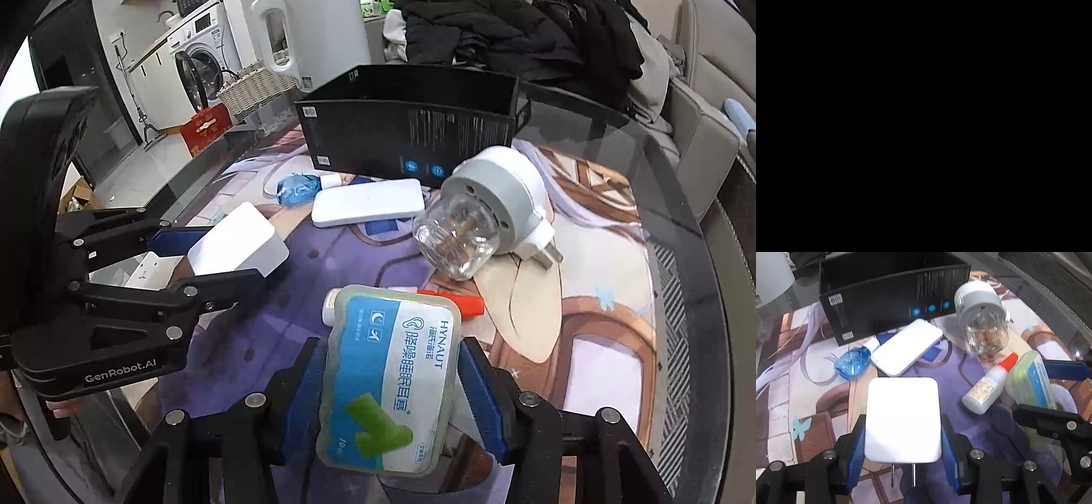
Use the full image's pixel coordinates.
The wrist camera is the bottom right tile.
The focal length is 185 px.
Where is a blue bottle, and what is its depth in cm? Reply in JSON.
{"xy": [852, 363], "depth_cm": 17.9}
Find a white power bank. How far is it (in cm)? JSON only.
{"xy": [908, 347], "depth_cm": 19.6}
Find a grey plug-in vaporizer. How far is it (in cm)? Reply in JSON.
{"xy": [983, 315], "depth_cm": 17.4}
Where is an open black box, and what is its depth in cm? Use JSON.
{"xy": [893, 291], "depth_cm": 18.0}
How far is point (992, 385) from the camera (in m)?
0.15
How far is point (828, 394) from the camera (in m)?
0.17
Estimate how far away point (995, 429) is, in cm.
14.6
